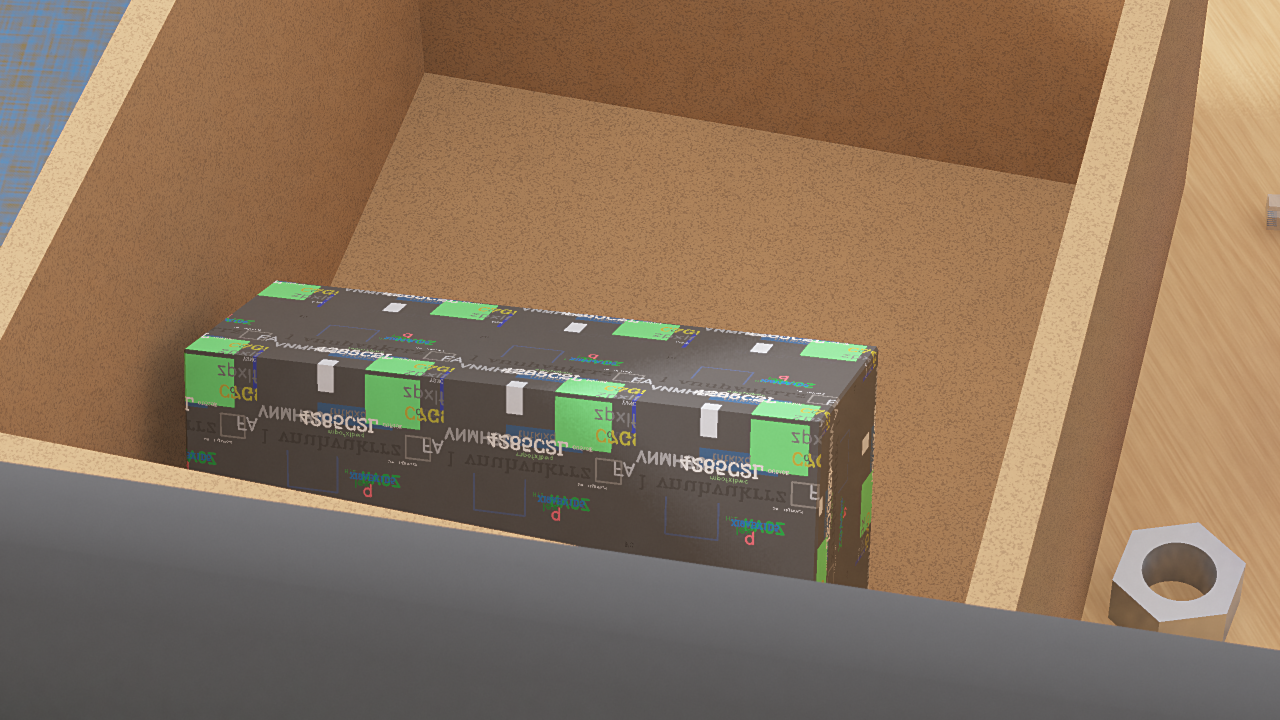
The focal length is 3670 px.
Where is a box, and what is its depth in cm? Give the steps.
Location: (548, 425)
Edges: (185, 392), (872, 467)
Apparent size = √((872 − 185)² + (467 − 392)²) = 691 px
Actual size ≈ 21.2 cm
Depth = focal length × actual size ÷ apparent size = 3670 × 21.2 ÷ 691 = 112.6 cm
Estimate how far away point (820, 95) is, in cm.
134.0
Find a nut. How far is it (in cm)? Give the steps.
Location: (1183, 564)
Edges: (1117, 568), (1241, 586)
Apparent size = √((1241 − 1117)² + (586 − 568)²) = 125 px
Actual size ≈ 4.1 cm
Depth = focal length × actual size ÷ apparent size = 3670 × 4.1 ÷ 125 = 120.4 cm
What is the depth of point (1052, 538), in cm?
101.5
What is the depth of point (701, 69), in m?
1.35
